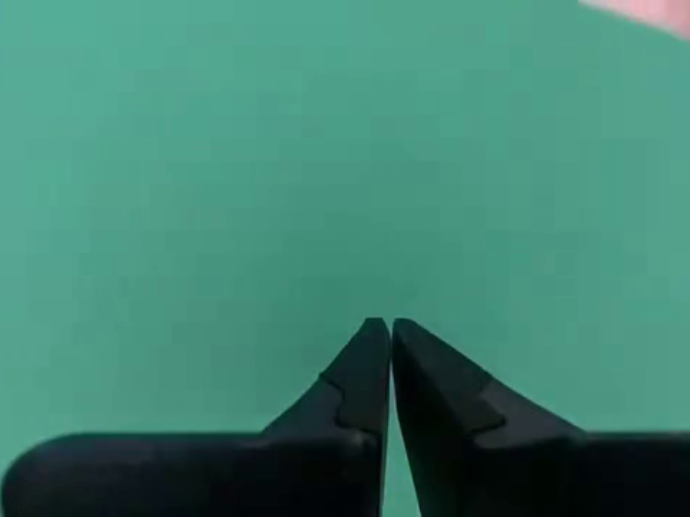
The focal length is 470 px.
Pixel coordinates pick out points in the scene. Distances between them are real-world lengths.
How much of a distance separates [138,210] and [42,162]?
2.7cm

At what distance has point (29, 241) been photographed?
0.119m

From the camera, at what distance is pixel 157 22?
0.119 metres

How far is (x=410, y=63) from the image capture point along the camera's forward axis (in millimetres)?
122

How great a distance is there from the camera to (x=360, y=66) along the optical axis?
0.122 m

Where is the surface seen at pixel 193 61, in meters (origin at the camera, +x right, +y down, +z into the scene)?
(-0.039, -0.051, 0.120)

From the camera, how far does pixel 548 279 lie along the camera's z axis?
125 millimetres

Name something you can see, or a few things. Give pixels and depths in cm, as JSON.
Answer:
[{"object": "green sheet", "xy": [176, 171], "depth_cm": 12.1}]

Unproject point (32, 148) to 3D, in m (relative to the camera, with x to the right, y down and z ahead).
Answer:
(-0.080, -0.028, 0.119)

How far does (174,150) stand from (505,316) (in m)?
0.098

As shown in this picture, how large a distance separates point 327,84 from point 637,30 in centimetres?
8.4

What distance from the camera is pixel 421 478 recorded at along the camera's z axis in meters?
0.079

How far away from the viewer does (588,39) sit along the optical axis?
0.122 m

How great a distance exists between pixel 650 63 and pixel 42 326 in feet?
0.571

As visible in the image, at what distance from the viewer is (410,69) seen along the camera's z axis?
4.79 inches
